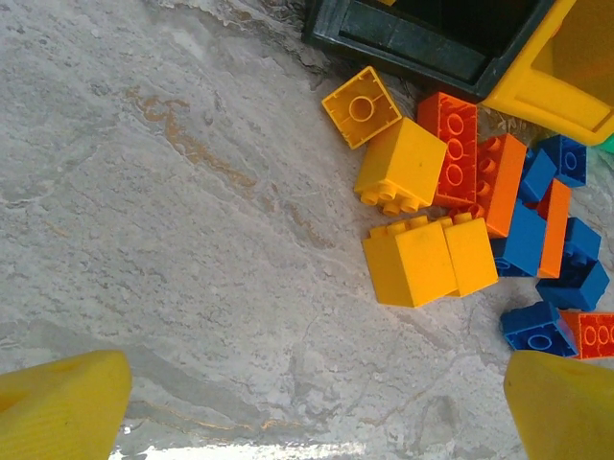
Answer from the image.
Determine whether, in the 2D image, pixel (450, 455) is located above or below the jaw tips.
below
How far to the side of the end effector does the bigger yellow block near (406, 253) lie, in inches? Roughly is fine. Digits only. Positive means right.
2
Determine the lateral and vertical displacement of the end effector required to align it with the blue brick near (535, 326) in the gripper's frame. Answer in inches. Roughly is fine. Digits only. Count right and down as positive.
[5, 3]
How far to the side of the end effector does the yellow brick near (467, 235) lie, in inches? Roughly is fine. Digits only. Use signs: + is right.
3
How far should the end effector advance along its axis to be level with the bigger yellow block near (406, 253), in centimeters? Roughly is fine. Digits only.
10
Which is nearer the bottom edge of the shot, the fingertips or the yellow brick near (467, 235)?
the fingertips
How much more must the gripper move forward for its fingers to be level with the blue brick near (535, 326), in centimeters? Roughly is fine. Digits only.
12
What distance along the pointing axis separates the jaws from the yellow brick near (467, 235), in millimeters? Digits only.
119
